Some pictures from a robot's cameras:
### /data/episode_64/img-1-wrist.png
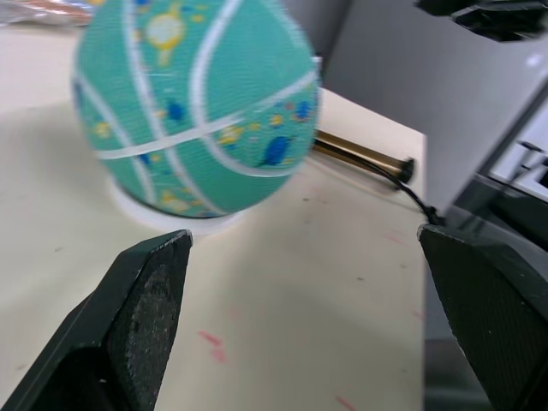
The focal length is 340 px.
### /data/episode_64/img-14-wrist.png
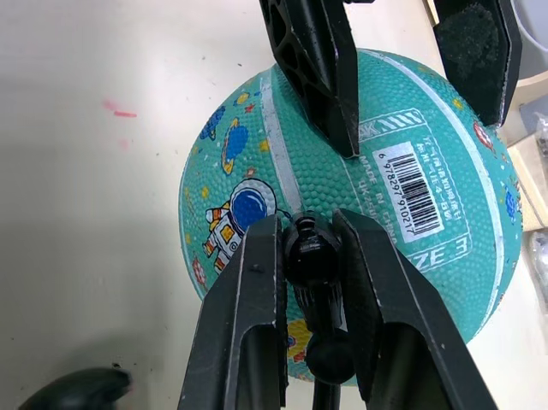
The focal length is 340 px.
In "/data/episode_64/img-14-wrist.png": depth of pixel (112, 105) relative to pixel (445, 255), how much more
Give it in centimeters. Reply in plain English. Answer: Close to 10.2 centimetres.
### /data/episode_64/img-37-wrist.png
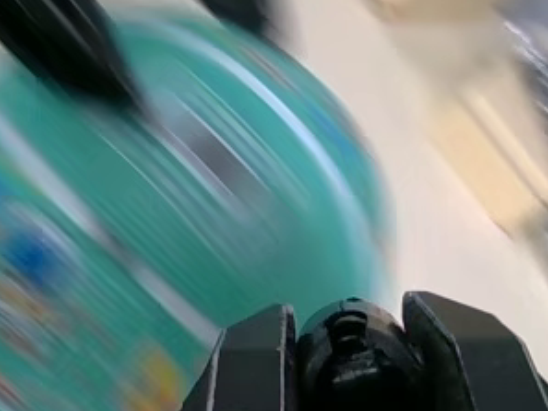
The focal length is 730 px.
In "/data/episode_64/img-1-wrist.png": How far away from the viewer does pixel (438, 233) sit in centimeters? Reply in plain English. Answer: Depth: 9.4 centimetres.
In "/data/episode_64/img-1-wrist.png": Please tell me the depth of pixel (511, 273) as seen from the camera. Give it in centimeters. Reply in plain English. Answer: Its depth is about 6.8 centimetres.
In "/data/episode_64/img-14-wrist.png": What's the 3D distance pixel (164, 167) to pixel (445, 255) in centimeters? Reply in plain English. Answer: Close to 16.6 centimetres.
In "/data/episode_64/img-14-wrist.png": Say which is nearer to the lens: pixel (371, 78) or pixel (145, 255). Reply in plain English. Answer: Pixel (371, 78) is closest.
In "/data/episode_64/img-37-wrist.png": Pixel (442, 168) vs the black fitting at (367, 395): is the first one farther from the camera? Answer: yes
